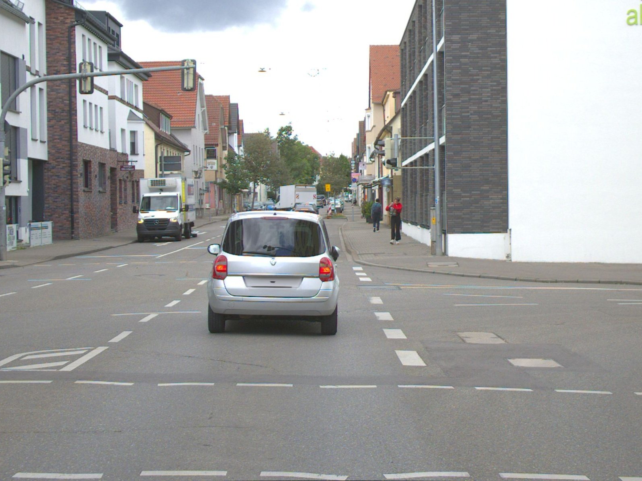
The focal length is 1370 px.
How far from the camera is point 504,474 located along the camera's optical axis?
828 cm

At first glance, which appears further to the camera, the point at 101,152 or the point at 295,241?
the point at 101,152

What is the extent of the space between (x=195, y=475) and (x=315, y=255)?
28.5 feet

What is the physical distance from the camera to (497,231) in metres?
39.4

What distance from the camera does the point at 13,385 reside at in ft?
40.6

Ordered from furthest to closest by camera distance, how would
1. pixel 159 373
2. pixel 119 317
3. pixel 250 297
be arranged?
pixel 119 317, pixel 250 297, pixel 159 373

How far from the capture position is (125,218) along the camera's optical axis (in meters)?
73.4

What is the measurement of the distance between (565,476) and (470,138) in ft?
103

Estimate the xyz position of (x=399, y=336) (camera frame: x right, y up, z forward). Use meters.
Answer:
(1.00, -1.22, 17.56)

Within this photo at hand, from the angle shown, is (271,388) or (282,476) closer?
(282,476)

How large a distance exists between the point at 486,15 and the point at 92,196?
88.9ft

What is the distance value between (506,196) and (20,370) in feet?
89.4

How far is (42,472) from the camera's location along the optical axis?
8309 millimetres

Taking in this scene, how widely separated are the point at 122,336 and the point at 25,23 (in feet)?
131

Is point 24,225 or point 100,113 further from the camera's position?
point 100,113

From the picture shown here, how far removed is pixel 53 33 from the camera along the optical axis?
60.5 m

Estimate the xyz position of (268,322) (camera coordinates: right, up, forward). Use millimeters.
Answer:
(-654, -1008, 17094)

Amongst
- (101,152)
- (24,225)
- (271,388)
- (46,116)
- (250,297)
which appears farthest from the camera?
(101,152)

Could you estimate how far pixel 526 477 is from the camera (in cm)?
817

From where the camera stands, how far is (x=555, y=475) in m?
8.24

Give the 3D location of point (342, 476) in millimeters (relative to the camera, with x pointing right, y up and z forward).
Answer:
(131, -1398, 8185)

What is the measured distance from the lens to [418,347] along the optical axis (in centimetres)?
1614

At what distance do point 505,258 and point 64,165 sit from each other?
2784 cm
